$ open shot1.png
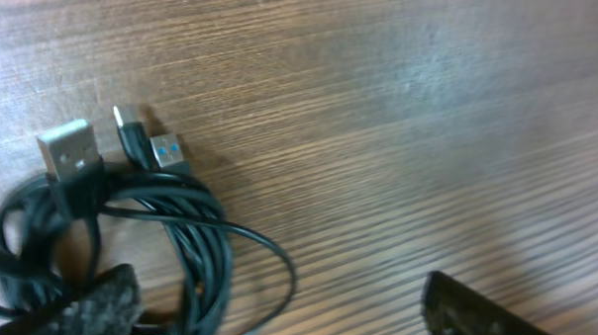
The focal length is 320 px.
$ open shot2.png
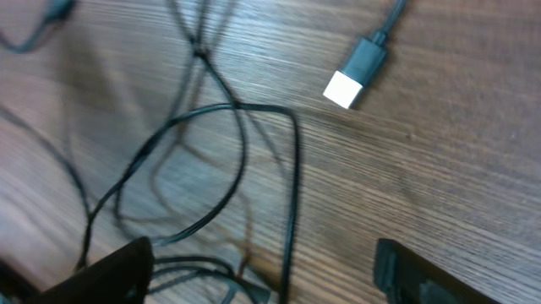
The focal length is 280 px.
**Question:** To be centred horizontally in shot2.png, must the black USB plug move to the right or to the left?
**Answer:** left

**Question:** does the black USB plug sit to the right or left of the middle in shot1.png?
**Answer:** left

